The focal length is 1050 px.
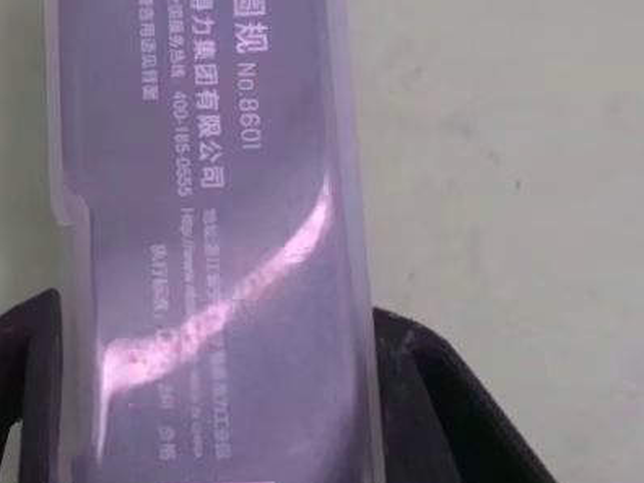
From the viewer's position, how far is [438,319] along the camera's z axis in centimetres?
14.6

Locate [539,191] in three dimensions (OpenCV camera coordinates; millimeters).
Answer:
(28, -6, 152)

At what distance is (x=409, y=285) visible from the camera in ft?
0.481

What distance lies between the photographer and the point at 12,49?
15.4 cm

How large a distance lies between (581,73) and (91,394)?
8.2 centimetres

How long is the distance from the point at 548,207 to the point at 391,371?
3.1cm

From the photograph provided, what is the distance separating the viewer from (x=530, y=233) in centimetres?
15.0

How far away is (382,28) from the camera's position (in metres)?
0.158

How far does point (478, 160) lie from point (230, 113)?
0.039 m

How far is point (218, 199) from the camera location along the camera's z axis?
161 mm

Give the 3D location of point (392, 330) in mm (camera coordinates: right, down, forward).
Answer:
(10, 14, 162)

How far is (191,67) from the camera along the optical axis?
0.547ft

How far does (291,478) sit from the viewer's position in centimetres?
15.1

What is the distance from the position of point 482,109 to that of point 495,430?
0.045m

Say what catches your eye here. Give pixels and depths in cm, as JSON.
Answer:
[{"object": "plastic case", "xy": [210, 317], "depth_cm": 15.6}]
